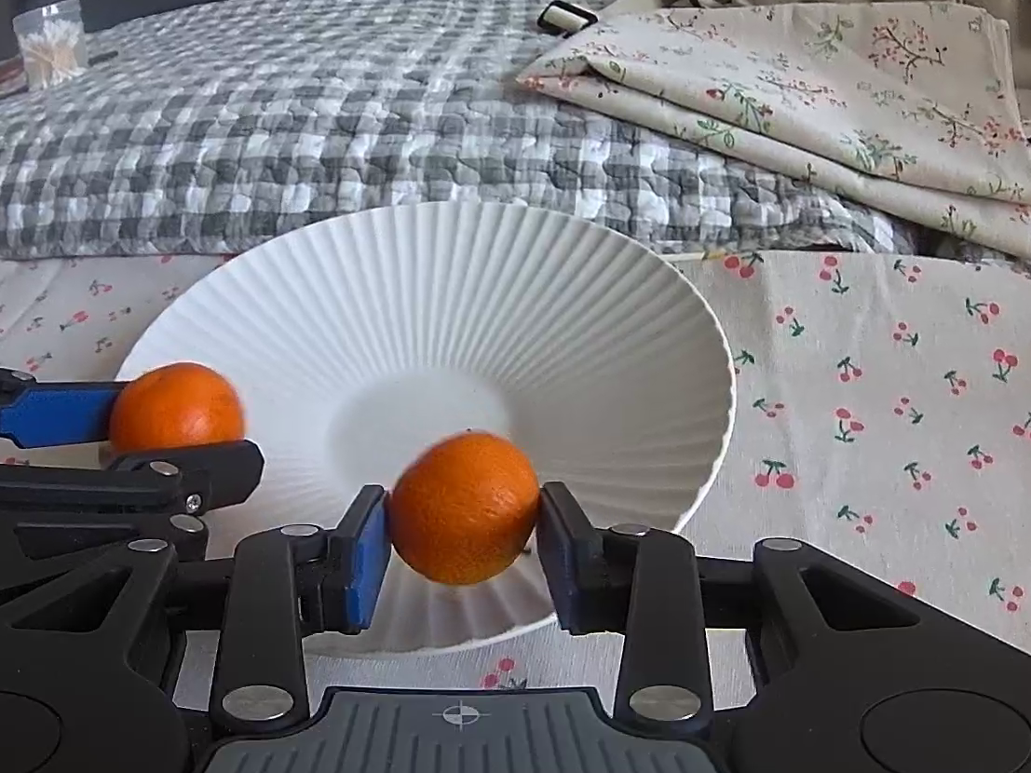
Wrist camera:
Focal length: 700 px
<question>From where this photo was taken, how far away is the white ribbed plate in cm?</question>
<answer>28.3 cm.</answer>
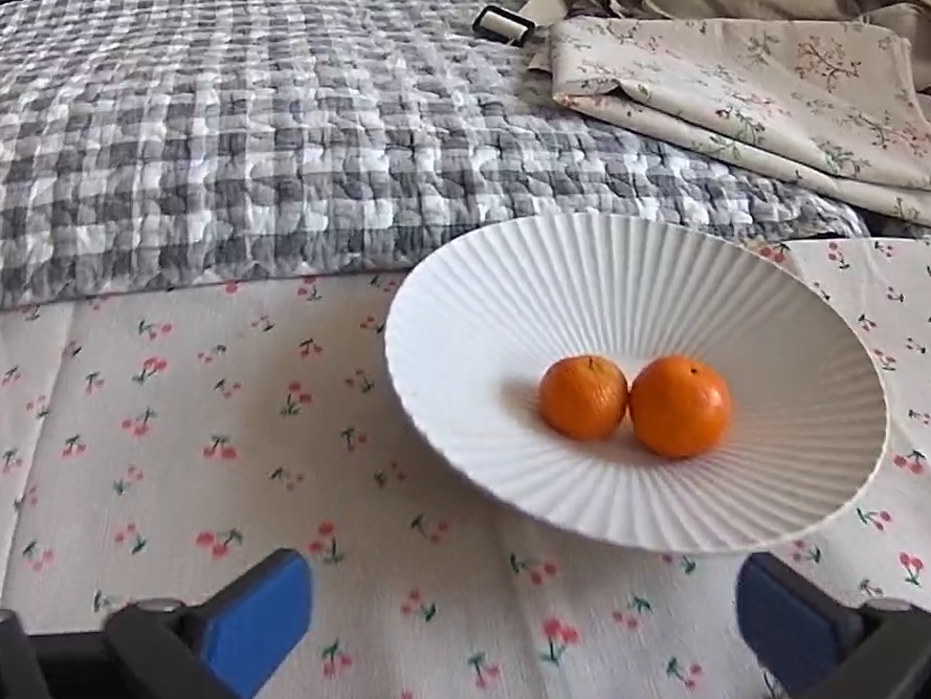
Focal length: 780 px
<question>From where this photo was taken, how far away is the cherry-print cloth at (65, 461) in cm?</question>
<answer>28.5 cm.</answer>
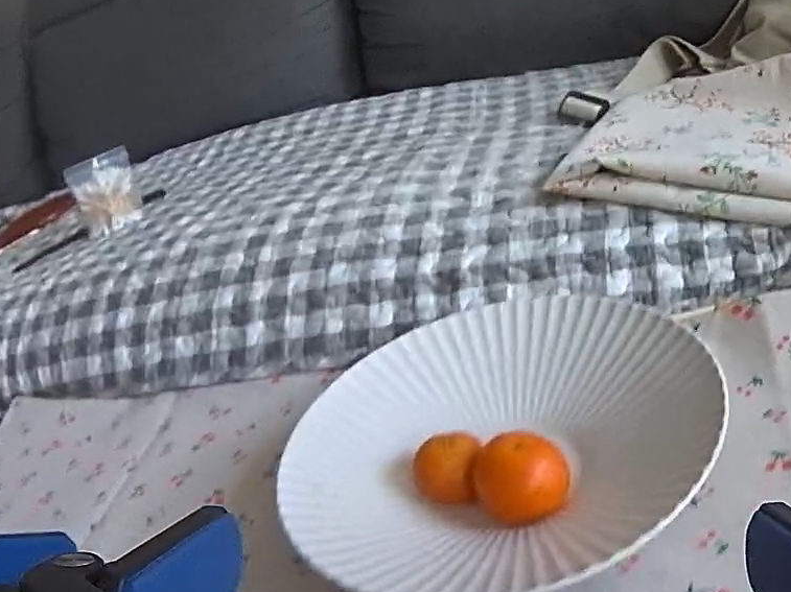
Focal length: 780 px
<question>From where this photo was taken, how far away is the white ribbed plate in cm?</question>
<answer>39.5 cm.</answer>
